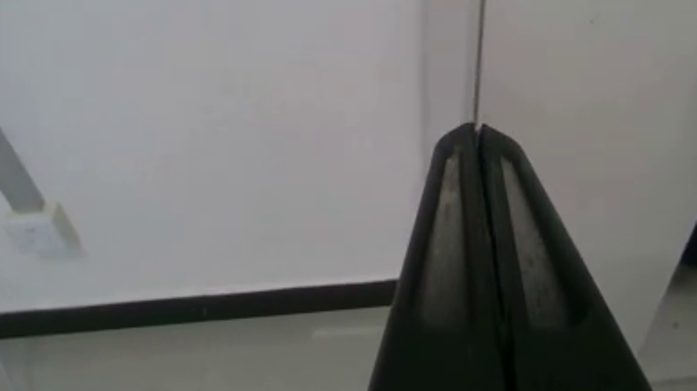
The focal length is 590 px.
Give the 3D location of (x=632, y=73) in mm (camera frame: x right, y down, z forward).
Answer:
(224, -96, 436)

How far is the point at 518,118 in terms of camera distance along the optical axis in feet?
1.505

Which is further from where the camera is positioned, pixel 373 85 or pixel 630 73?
pixel 373 85

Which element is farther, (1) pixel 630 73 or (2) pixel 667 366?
(2) pixel 667 366

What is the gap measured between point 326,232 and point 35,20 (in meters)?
0.508

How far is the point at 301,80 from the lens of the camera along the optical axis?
0.805 m

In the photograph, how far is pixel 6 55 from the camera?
784 mm

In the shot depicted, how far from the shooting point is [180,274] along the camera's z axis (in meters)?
1.086

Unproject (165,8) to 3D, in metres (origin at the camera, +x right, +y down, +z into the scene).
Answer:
(-0.217, -0.226, 0.735)

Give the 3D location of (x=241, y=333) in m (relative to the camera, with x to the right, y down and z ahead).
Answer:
(-0.194, 0.258, 1.148)

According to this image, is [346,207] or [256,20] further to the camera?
[346,207]

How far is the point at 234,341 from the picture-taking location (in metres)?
1.139

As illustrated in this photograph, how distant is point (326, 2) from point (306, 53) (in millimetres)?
76

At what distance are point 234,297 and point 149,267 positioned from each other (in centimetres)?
15.7

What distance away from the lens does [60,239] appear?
3.238 ft

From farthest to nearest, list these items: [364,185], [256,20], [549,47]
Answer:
[364,185], [256,20], [549,47]

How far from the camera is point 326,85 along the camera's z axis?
809 millimetres

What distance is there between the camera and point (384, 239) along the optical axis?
40.75 inches

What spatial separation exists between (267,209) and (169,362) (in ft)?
1.222

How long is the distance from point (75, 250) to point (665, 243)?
35.31 inches

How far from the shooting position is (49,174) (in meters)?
0.921

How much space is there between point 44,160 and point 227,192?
25.3 centimetres

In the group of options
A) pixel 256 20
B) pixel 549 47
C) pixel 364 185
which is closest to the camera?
pixel 549 47
